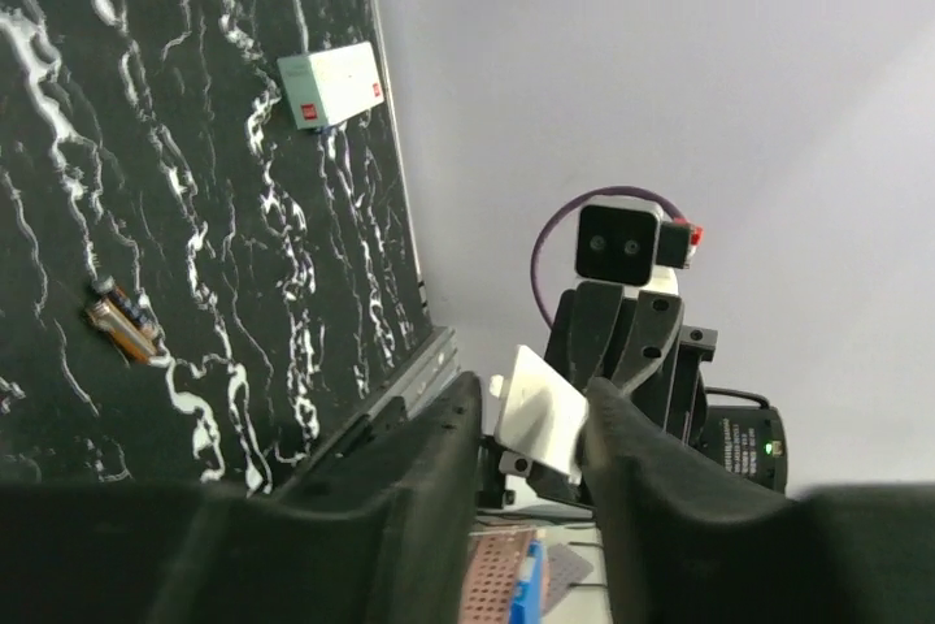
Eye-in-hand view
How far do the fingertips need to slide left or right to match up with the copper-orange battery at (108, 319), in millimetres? 228 mm left.
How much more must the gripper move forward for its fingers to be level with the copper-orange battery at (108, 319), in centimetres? 10.6 cm.
